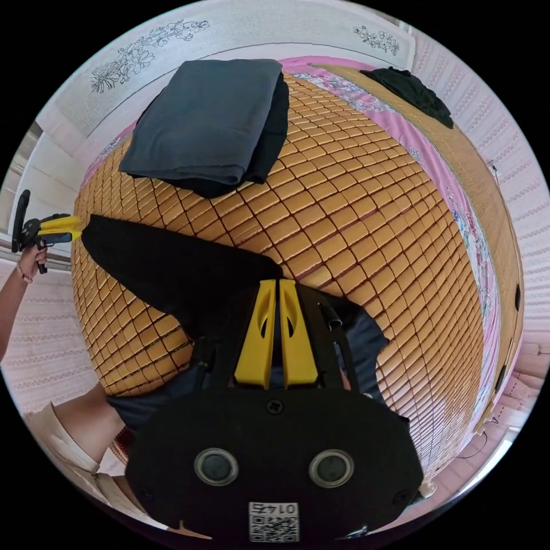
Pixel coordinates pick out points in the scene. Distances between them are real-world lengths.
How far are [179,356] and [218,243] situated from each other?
166mm

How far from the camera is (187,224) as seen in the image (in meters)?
0.204

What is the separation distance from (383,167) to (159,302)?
0.429 meters

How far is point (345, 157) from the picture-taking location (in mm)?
209

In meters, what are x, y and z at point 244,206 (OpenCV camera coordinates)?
(-0.042, -0.100, 0.202)

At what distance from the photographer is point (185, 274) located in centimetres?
19.3

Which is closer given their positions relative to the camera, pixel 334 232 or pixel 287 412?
pixel 287 412

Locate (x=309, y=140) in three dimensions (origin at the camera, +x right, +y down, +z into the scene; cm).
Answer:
(5.7, -24.4, 21.3)

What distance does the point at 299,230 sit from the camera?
19.8 cm

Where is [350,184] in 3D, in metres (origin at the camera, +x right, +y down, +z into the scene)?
(0.112, -0.146, 0.203)

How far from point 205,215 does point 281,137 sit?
0.173m

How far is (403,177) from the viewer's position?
20.5 centimetres

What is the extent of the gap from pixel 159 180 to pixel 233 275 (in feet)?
0.792

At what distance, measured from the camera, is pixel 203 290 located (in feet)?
0.632

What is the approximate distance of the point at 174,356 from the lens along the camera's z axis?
0.186 metres

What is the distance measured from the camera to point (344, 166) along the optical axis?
0.208 m

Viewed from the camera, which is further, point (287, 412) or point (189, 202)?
point (189, 202)

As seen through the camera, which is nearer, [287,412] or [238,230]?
[287,412]

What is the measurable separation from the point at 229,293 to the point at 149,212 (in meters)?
0.206

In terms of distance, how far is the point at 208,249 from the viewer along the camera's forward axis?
195mm

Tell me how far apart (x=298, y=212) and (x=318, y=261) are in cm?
7.0
